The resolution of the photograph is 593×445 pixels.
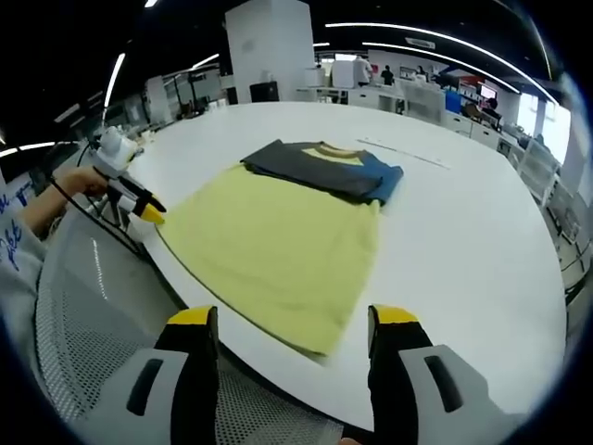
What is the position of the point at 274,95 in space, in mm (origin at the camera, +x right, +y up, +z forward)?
(-275, 1828, 2379)

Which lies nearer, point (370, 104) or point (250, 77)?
point (370, 104)

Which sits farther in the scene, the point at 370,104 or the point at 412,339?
the point at 370,104

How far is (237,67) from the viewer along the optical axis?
2.386m

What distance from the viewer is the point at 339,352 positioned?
15.1 centimetres

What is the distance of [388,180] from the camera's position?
33.2 centimetres

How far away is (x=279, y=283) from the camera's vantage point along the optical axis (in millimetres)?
215

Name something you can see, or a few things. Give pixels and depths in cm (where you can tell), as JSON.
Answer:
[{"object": "T-shirt", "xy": [278, 241], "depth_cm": 26.3}, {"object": "grey mesh chair", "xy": [83, 305]}]

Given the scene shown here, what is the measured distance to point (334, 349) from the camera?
155 mm

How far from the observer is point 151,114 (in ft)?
13.777

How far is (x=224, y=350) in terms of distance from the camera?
6.36 inches

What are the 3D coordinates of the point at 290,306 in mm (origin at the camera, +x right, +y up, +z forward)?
(-4, -88, 193)

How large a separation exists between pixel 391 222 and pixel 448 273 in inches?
4.69

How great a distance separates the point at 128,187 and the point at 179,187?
0.151m

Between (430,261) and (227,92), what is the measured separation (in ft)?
12.759

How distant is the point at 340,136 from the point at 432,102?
5.090 ft

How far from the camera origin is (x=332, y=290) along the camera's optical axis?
0.660 feet

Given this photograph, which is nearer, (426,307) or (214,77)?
(426,307)
